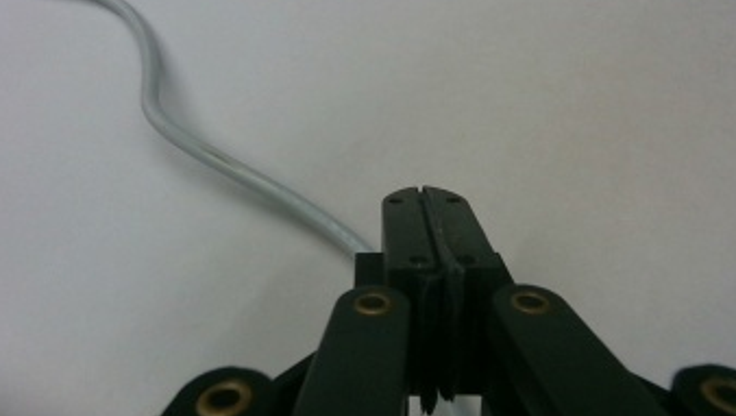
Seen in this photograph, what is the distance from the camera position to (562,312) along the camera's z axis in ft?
0.227

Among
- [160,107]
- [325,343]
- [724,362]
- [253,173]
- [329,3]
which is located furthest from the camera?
[329,3]

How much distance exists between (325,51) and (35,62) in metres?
0.145

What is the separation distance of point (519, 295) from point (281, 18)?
0.657ft

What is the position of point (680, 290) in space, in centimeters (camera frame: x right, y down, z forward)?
(10.2, 2.7, 15.1)

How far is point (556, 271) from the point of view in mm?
159

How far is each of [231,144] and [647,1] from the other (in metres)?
0.197

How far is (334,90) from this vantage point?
20.6 centimetres

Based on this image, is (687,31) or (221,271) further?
(687,31)

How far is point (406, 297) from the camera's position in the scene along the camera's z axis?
73 millimetres

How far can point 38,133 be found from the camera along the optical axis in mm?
214

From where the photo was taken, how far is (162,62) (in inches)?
8.92

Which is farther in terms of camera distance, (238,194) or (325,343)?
(238,194)

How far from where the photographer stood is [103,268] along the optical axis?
7.11 inches

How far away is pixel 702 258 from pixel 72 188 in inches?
9.44

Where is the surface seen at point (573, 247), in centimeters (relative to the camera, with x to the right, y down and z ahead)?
(7.2, 1.4, 16.2)

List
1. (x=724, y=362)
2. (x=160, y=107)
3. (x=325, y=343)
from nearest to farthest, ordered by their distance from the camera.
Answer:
(x=325, y=343) < (x=724, y=362) < (x=160, y=107)

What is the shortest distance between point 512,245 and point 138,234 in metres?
0.141

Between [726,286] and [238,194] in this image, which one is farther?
[238,194]

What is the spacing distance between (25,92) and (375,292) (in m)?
0.233

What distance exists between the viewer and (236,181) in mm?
190

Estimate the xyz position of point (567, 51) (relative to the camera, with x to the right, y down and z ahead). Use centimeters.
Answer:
(8.7, -6.8, 20.0)

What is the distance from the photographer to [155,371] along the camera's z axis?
16.1cm
